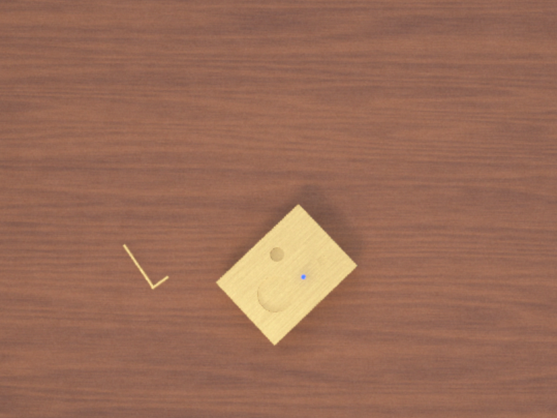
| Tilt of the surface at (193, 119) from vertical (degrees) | 90 |
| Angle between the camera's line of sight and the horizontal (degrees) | 85 |
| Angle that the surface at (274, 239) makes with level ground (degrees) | 0 |
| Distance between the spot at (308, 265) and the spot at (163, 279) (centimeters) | 16 |
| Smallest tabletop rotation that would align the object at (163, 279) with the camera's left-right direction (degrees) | 55 |
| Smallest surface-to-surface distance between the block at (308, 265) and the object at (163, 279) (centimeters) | 5 |
